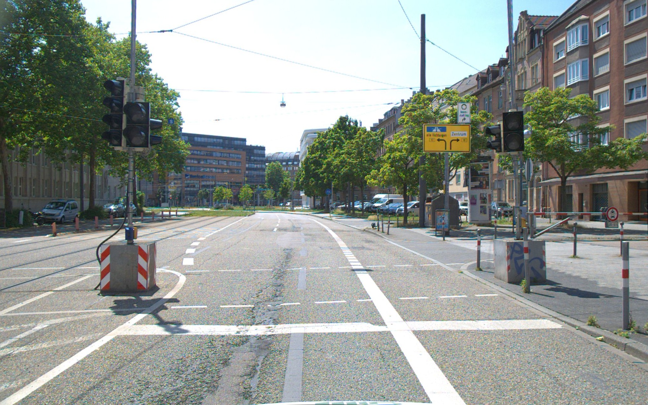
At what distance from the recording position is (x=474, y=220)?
32.6 meters

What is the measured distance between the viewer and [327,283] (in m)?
10.5

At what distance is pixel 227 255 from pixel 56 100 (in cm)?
3076

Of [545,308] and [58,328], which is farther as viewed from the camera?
[545,308]

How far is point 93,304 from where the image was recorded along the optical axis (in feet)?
27.3

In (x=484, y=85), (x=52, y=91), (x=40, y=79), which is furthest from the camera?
(x=484, y=85)

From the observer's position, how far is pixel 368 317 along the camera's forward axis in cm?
733

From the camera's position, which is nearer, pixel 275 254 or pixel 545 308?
pixel 545 308

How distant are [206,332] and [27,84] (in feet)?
114

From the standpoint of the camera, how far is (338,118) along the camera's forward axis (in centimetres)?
6566

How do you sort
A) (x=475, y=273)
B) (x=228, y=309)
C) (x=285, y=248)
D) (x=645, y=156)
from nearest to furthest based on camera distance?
(x=228, y=309) → (x=475, y=273) → (x=285, y=248) → (x=645, y=156)

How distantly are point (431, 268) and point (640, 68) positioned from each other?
108 feet

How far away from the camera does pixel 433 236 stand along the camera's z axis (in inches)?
974

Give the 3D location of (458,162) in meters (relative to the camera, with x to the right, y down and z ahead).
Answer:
(6.46, -1.76, 27.17)

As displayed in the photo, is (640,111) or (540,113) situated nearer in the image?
(540,113)

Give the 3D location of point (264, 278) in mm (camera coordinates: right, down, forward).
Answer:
(-1331, 1543, 11161)

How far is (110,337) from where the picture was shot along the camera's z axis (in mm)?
6165

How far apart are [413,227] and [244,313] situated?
24.9 m

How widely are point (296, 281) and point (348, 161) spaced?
43923 mm

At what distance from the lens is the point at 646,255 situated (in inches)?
604

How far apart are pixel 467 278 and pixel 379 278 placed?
1797 mm

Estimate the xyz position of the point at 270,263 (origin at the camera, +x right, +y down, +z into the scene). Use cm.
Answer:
(-148, 154, 1364)

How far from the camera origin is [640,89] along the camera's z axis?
3775cm
